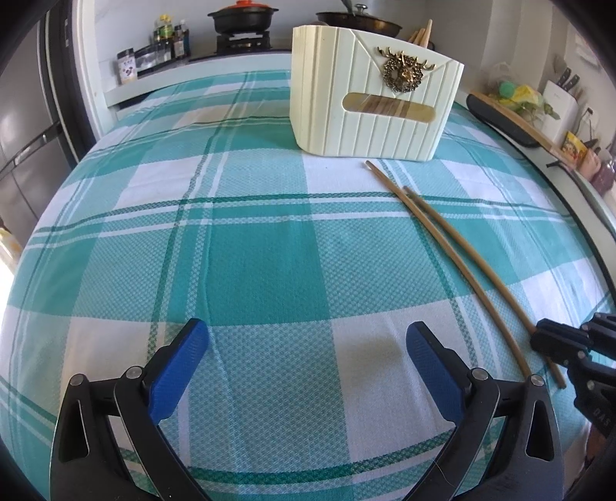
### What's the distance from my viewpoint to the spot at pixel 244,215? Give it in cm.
The depth is 16.0 cm.

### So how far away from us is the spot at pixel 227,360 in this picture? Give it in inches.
Somewhere near 4.0 in.

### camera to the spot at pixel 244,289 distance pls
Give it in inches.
It's about 5.0 in away.

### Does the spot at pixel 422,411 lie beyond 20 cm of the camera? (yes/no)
no

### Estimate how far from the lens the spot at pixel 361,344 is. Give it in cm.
11.1 cm, roughly.

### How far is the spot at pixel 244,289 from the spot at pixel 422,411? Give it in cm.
roughly 11.5 cm

